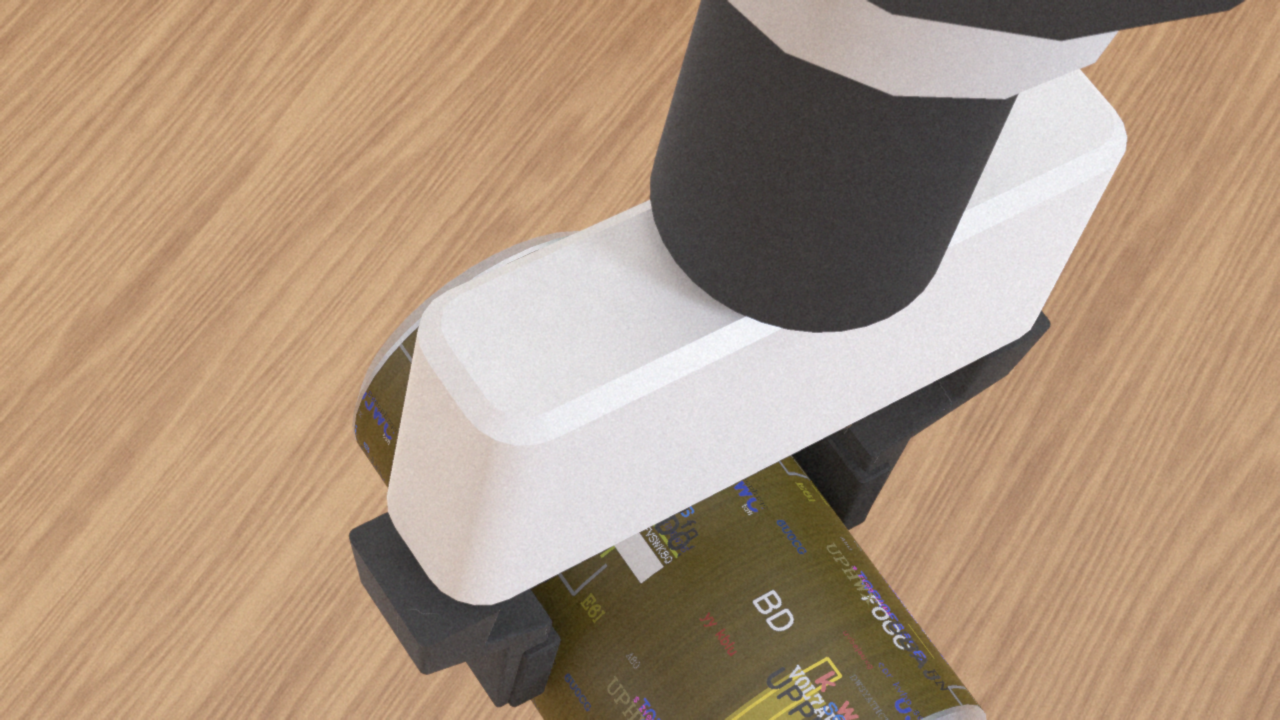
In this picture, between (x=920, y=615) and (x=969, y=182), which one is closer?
(x=969, y=182)

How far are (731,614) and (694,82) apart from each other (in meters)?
0.124

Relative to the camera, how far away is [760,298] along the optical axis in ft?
1.289

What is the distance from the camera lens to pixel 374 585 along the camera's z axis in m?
0.440

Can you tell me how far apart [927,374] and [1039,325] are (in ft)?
0.118

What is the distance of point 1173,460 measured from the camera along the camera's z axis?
156.9cm

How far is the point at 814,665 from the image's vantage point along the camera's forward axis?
46.6 centimetres

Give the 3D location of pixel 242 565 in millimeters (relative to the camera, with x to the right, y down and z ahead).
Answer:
(-221, 114, 1515)

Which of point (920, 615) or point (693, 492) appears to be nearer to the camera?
point (693, 492)

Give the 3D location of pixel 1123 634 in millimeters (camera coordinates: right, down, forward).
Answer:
(265, 150, 1491)

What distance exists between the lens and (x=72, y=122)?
173.6cm

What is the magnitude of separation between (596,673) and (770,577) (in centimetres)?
3.5

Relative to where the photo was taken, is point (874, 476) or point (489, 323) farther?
point (874, 476)

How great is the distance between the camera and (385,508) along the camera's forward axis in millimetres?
1541

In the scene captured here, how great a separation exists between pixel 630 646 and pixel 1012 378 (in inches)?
45.55

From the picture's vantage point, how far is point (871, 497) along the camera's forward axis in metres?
0.509

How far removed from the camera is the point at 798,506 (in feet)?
1.602

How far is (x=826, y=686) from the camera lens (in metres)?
0.464

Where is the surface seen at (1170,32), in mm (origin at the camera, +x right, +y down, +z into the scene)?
(351, -217, 1800)

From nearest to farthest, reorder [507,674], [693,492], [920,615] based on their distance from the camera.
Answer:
[693,492] < [507,674] < [920,615]

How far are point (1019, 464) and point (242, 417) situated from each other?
45.1 cm

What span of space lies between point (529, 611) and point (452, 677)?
1016 millimetres

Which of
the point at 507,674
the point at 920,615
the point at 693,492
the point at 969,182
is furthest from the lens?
the point at 920,615
